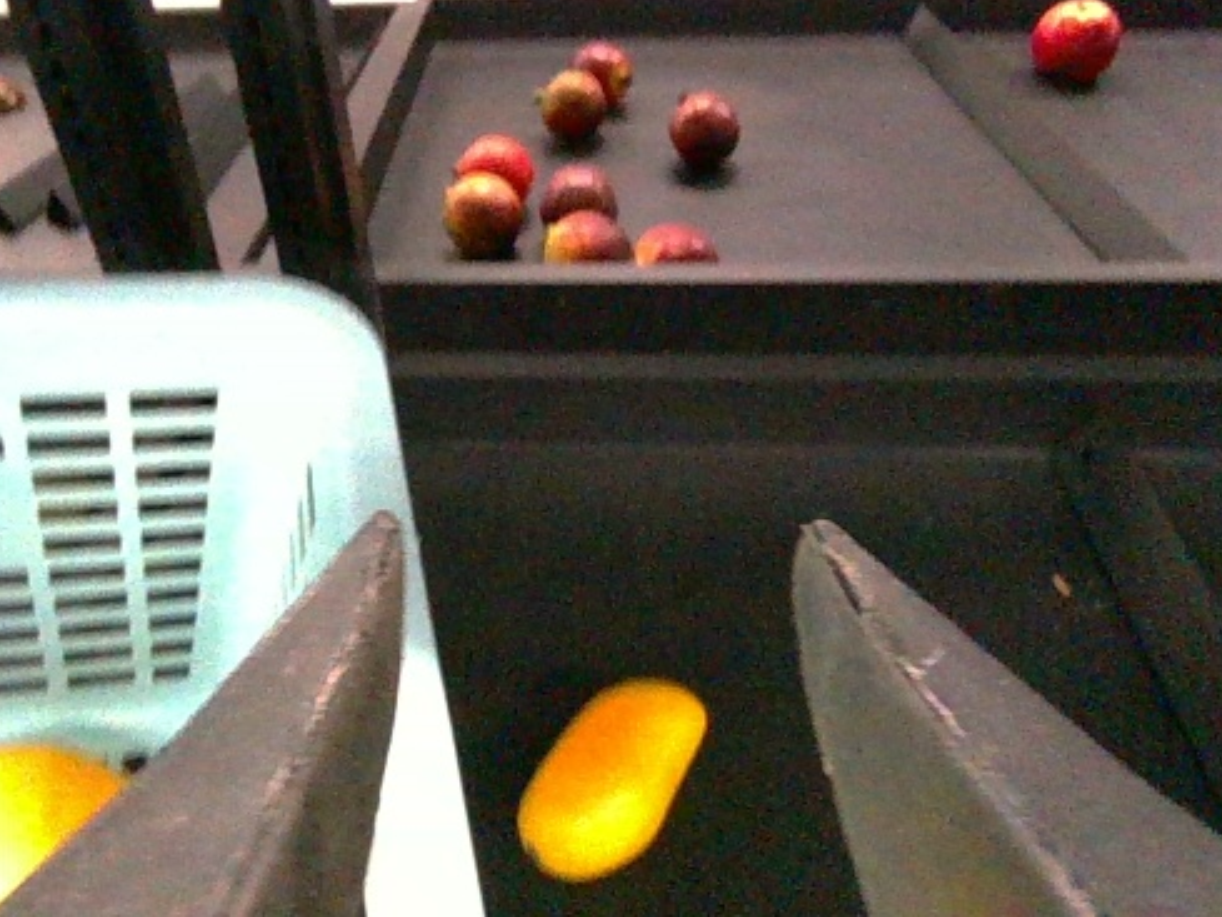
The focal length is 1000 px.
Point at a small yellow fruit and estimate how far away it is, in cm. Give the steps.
Pixel: (603, 790)
Edge pixels: (559, 743), (665, 813)
Size in the image = sqrt((665 - 559)^2 + (813 - 743)^2) = 127 px
Actual size ≈ 6.2 cm
Depth = focal length * actual size / size in the image = 1000 * 6.2 / 127 = 48.8 cm
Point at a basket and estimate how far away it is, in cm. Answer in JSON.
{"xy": [21, 510], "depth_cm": 32.0}
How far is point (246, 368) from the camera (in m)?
0.299
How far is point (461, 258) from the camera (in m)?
0.970
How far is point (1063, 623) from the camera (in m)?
0.623
